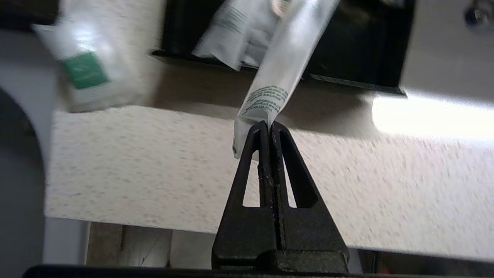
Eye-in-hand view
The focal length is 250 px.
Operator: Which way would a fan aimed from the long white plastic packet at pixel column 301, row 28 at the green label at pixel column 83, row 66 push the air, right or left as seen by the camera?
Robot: left
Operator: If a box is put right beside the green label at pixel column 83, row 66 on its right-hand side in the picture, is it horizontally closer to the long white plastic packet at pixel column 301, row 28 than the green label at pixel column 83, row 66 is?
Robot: yes
